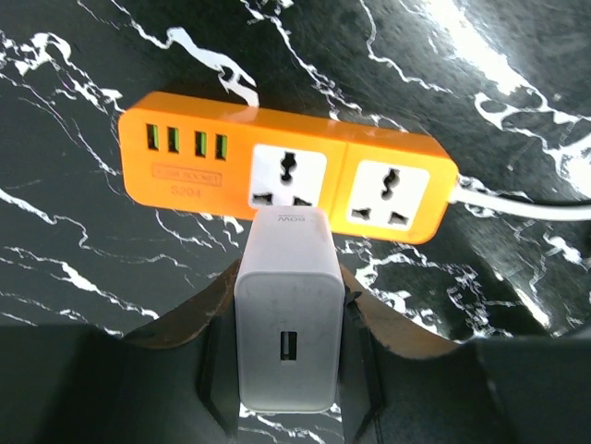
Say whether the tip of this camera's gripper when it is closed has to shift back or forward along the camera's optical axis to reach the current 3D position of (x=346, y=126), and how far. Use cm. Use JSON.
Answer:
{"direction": "forward", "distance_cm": 3.1}

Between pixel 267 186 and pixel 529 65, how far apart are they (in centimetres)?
13.9

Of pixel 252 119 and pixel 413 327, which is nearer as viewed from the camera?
pixel 413 327

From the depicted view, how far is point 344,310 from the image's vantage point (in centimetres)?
10.8

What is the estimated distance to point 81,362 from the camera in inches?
1.55

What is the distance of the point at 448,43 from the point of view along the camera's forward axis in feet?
0.55

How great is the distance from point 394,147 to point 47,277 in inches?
9.66

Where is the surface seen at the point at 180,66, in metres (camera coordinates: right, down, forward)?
(-0.057, -0.078, 0.175)

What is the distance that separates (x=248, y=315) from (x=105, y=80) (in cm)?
14.9

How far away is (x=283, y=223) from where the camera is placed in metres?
0.13

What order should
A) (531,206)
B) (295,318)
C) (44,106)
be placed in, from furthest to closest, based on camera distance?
(531,206), (44,106), (295,318)

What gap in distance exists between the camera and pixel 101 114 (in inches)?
7.41

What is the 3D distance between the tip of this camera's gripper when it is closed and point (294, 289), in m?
0.05

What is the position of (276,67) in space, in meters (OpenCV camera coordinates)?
(-0.010, -0.076, 0.175)

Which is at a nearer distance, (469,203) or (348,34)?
(348,34)

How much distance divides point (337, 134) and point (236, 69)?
60 millimetres

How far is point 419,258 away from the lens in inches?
9.19

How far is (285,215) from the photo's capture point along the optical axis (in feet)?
0.47

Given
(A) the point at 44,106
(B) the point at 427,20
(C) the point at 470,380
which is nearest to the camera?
(C) the point at 470,380

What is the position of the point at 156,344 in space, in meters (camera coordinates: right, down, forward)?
(-0.026, 0.022, 0.066)

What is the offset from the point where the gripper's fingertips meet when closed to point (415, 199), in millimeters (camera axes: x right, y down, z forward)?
(60, -32, 27)

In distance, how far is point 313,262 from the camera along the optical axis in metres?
0.11

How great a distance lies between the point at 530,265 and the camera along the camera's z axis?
235 millimetres

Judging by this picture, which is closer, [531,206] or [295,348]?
[295,348]

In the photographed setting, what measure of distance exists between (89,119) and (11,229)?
0.10 metres

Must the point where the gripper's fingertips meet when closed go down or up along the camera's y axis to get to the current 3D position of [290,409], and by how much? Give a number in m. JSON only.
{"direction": "down", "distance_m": 0.041}

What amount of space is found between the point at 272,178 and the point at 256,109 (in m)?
0.04
